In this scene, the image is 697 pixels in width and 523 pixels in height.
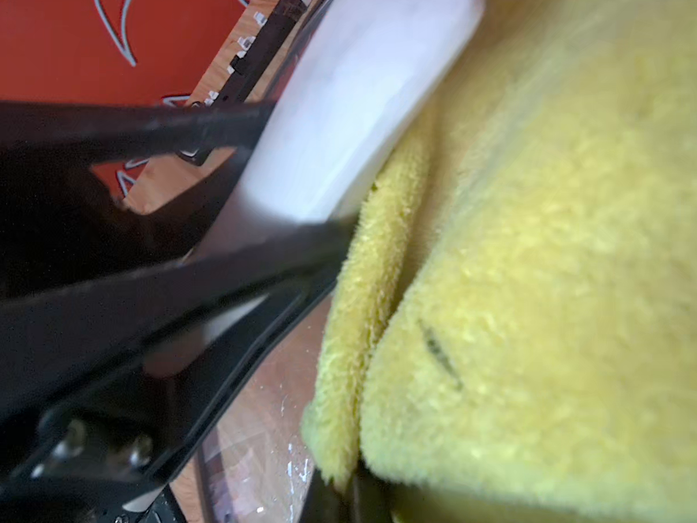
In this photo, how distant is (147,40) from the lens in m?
0.568

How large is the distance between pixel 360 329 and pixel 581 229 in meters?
0.045

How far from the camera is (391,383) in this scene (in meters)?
0.078

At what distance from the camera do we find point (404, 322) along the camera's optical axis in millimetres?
77

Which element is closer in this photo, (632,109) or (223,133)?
(632,109)

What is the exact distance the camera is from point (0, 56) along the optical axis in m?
0.469

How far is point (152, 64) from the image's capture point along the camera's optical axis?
1.926 ft

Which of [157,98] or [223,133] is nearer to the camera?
[223,133]

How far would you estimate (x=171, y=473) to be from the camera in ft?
0.349

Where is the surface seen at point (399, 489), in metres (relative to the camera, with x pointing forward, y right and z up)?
(0.080, 0.010, -0.043)

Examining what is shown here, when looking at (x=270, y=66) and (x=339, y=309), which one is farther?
(x=270, y=66)

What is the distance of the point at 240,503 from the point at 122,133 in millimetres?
360

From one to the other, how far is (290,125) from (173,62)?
647 mm

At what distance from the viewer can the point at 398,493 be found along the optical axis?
80 millimetres

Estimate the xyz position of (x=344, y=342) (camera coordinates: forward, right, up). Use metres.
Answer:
(0.083, -0.001, -0.016)

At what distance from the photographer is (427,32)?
0.194 ft

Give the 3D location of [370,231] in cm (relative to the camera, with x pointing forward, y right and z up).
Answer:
(8.3, 0.5, 0.6)

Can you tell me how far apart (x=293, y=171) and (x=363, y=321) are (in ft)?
0.109

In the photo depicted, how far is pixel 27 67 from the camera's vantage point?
0.490 meters

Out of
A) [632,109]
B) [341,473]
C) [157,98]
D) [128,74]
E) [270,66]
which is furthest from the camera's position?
[157,98]

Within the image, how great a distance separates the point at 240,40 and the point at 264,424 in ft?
1.614

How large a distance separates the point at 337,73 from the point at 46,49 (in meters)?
0.622

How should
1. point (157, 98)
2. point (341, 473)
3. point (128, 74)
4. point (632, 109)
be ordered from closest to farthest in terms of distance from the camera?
1. point (632, 109)
2. point (341, 473)
3. point (128, 74)
4. point (157, 98)
